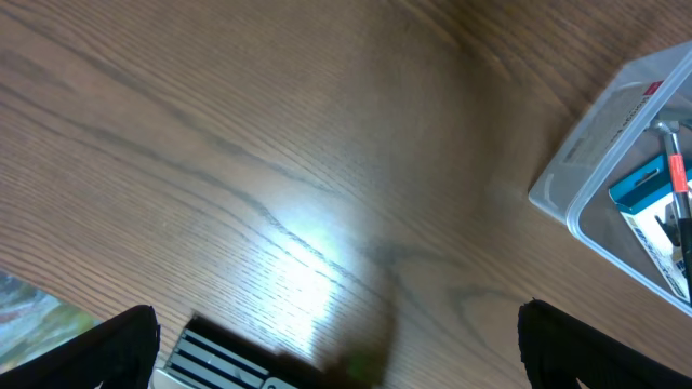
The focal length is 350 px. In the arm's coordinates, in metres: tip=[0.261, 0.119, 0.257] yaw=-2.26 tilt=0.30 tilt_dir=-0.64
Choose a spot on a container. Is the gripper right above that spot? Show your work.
Container: at (609, 146)
Going straight down, the gripper lands at: (350, 187)
Offset right in the image ~ 0.197 m
Offset up in the image ~ 0.047 m
Image right, in the arm's axes = (cos(yaw), sin(yaw)) = (cos(-2.26), sin(-2.26)) = (-0.636, -0.772)
Image up, in the arm's axes = (-sin(yaw), cos(yaw)) = (0.772, -0.636)
Move = offset right * image right + offset up * image up = 0.197 * (-0.636, -0.772) + 0.047 * (0.772, -0.636) = (-0.089, -0.182) m
New position = tip + move = (0.261, 0.119) + (-0.089, -0.182) = (0.172, -0.063) m
Length of the move = sqrt((-0.089)**2 + (-0.182)**2) = 0.203 m
Lined up (within 0.02 m)? 0.203 >= 0.02, so no
